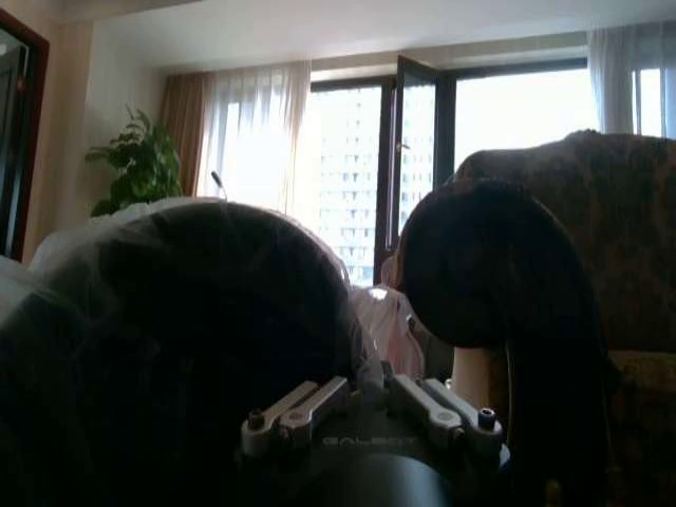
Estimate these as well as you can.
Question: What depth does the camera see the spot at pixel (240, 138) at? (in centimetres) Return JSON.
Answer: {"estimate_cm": 367.0}

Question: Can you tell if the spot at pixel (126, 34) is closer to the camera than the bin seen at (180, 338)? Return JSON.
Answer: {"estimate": false}

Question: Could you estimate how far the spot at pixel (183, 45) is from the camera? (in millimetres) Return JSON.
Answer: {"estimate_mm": 3428}

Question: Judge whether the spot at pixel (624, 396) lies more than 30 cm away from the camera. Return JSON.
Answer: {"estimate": true}

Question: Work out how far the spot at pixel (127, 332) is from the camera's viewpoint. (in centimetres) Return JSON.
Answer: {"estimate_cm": 20.5}

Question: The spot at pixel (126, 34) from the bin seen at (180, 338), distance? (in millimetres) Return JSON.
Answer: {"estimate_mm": 3986}

